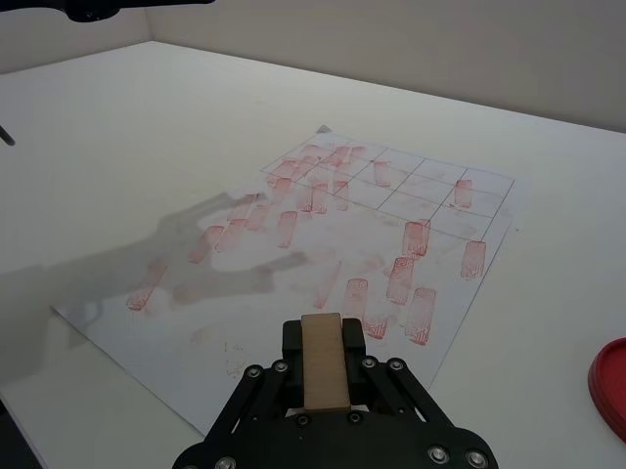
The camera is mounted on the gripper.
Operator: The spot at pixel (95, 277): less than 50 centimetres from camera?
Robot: yes
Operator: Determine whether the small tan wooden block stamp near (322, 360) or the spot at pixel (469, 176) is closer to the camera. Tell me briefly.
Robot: The small tan wooden block stamp near (322, 360), I think.
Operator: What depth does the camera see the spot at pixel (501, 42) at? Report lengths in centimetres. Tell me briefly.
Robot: Estimated at 39 centimetres.
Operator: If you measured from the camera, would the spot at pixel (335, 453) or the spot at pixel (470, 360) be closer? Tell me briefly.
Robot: Should be the spot at pixel (335, 453).
